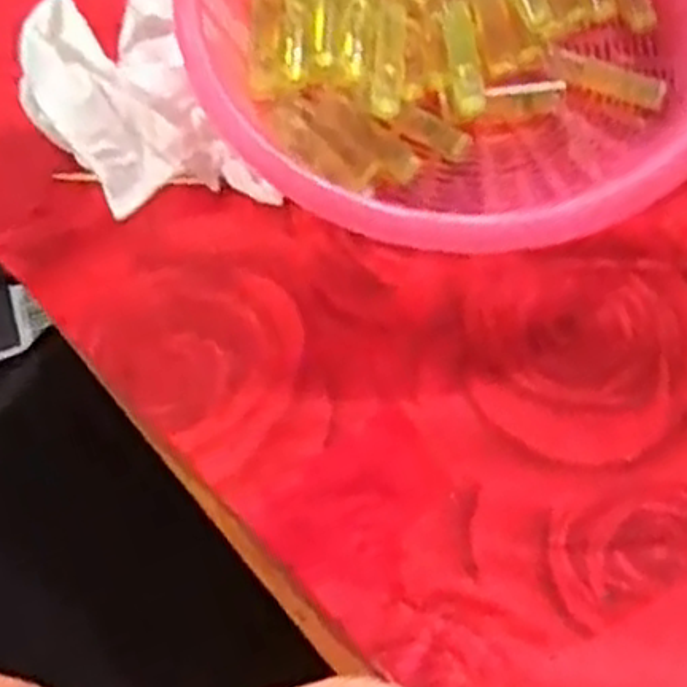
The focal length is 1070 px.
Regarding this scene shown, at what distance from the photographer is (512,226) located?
0.286 meters

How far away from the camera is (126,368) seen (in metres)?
0.331

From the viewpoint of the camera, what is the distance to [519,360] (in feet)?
1.043

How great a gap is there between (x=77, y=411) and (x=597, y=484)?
0.722ft

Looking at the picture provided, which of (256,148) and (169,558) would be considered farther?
(169,558)

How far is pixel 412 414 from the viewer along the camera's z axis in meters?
0.318

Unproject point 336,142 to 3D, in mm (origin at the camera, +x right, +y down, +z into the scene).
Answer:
(-2, -63, 336)

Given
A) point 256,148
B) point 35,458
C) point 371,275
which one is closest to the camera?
point 256,148

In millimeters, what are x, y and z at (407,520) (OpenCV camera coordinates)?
(18, 50, 306)

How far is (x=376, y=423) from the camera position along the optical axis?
318 millimetres

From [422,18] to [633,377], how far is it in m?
0.135

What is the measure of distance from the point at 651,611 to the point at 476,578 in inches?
1.94

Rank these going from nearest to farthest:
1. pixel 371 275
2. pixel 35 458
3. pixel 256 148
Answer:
pixel 256 148, pixel 371 275, pixel 35 458

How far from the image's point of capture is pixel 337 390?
322mm

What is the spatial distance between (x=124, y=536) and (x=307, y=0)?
0.236 m

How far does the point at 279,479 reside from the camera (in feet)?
1.035

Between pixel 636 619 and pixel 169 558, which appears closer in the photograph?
pixel 636 619

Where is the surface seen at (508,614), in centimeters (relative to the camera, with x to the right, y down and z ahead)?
(4.6, 7.5, 29.9)

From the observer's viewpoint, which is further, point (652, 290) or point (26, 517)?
point (26, 517)

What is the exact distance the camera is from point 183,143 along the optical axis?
313mm

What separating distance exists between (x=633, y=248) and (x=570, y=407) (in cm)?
5.3

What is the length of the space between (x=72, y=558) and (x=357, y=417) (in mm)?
189

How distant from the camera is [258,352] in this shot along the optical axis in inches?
12.83
